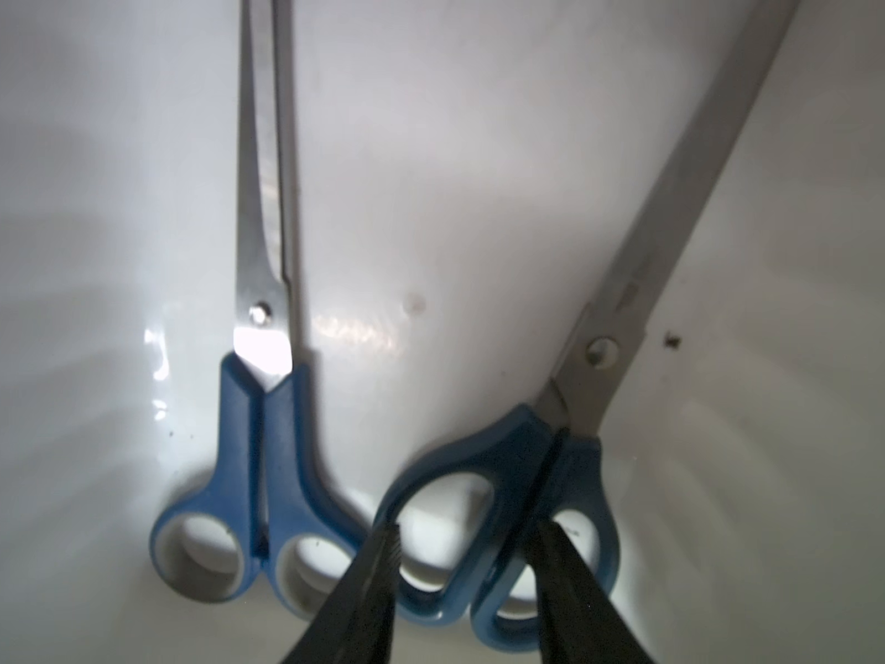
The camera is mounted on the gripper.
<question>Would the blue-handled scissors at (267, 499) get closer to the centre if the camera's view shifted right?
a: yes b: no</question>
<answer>b</answer>
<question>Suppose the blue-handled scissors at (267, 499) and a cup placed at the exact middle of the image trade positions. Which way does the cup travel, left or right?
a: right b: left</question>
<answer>b</answer>
